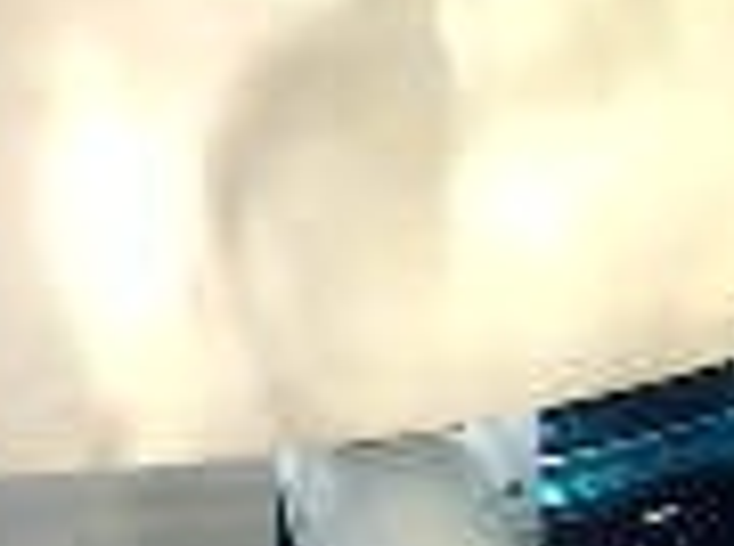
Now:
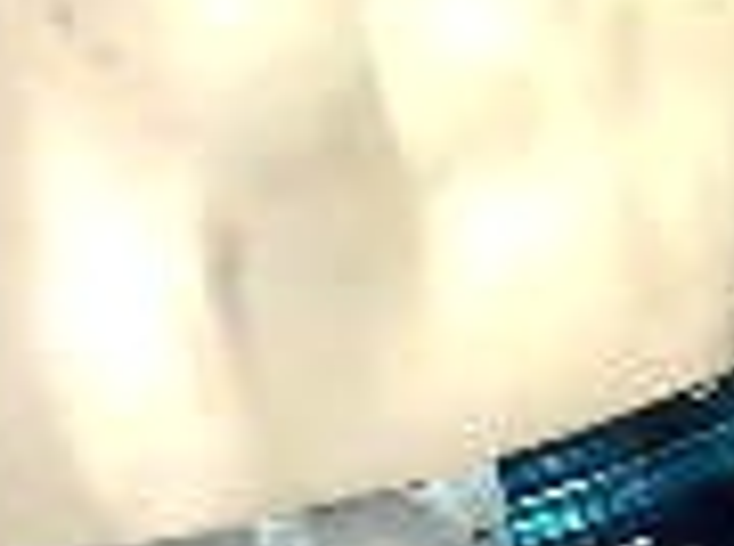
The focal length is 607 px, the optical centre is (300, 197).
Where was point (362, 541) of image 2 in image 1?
[383, 480]
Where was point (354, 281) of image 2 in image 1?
[409, 192]
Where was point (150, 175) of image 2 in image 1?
[195, 53]
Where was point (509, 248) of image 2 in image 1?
[580, 175]
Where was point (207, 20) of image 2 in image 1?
out of view
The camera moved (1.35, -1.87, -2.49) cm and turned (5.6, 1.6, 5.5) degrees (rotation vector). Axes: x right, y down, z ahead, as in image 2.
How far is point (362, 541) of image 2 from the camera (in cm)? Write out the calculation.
Same point in image 1: (383, 480)
Lens distortion: too large to triangulate
Depth by eye ≈ 27.3 cm
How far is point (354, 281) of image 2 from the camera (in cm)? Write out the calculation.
Same point in image 1: (409, 192)
Lens distortion: small
Without the rotation = (409, 192) rotated by (-5.6, -1.6, -5.5) degrees = (394, 242)
Shift in x = 394 - 354 = 40 px
Pixels from centre = 394 - 300 = 94 px
Depth = (focal length · move right - pixels from centre · move ahead) / shift = (607 · 1.35 - 94 · (-2.49)) / 40 = (819.45 - (-234.06)) / 40 = 1053.51 / 40 = 26.3 cm
